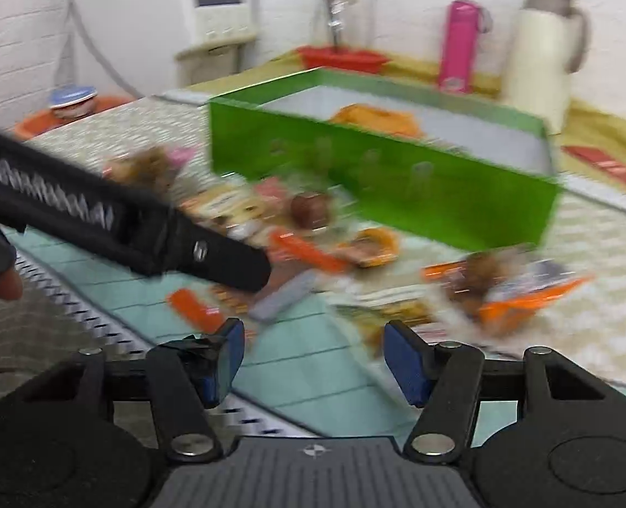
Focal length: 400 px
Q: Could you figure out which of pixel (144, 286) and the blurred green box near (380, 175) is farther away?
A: the blurred green box near (380, 175)
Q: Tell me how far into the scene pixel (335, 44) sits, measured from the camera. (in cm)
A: 69.6cm
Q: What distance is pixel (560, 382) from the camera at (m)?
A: 0.076m
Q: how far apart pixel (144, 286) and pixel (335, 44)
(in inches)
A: 25.1in
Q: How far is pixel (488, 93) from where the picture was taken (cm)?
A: 70.8cm
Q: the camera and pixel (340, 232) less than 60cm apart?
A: yes
